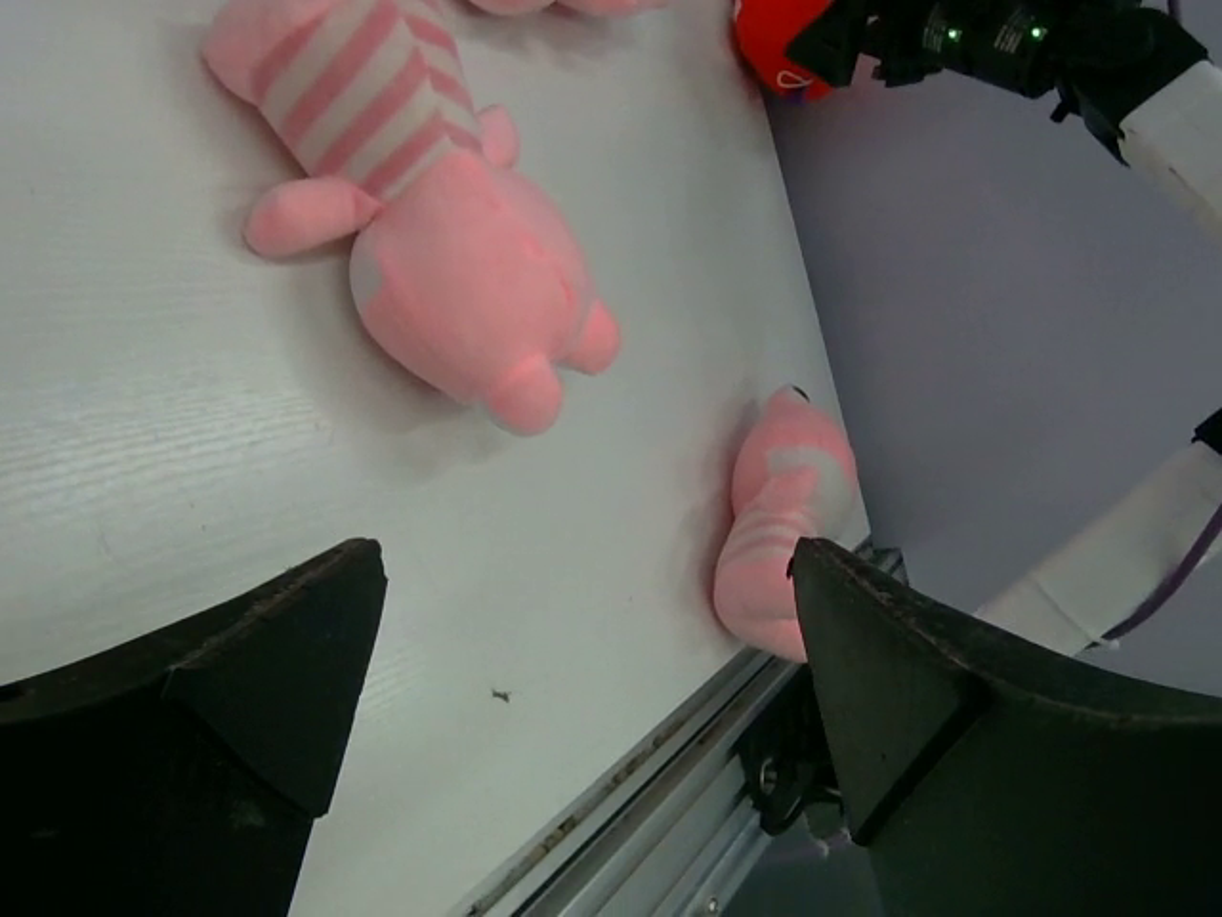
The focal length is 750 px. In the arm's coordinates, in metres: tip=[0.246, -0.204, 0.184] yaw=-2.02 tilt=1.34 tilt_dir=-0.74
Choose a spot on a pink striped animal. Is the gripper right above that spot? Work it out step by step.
Pink striped animal: at (795, 469)
Where the gripper would land: (204, 620)
Offset right in the picture ≈ 0.331 m
Offset up in the picture ≈ 0.122 m
Picture right, in the arm's axes = (cos(yaw), sin(yaw)) = (cos(-2.02), sin(-2.02)) = (-0.434, -0.901)
Picture up, in the arm's axes = (-sin(yaw), cos(yaw)) = (0.901, -0.434)
Move = offset right × picture right + offset up × picture up = 0.331 × (-0.434, -0.901) + 0.122 × (0.901, -0.434) = (-0.034, -0.351) m
Goal = tip + move = (0.246, -0.204) + (-0.034, -0.351) = (0.212, -0.555) m
Length of the move = √((-0.034)² + (-0.351)²) = 0.353 m
Lined up (within 0.02 m)? 0.353 ≥ 0.02, so no
